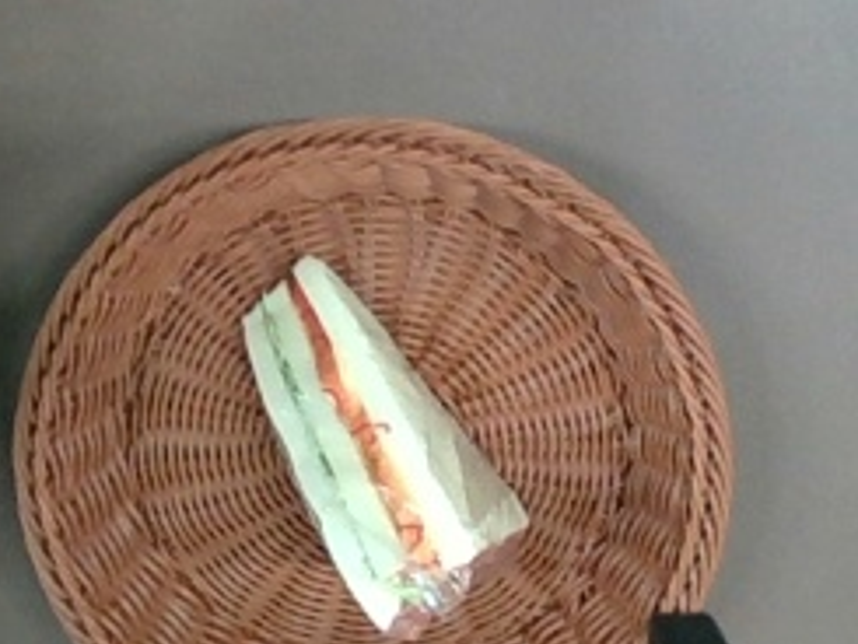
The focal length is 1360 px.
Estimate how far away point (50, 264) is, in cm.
59.9
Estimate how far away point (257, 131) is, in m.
0.534
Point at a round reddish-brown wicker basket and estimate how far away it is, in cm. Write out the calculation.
Location: (138, 547)
Opposite edges: (12, 460), (730, 460)
Apparent size = 730 − 12 = 718 px
True size ≈ 29.2 cm
Depth = focal length × true size / apparent size = 1360 × 29.2 / 718 = 55.3 cm
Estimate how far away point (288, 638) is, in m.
0.610
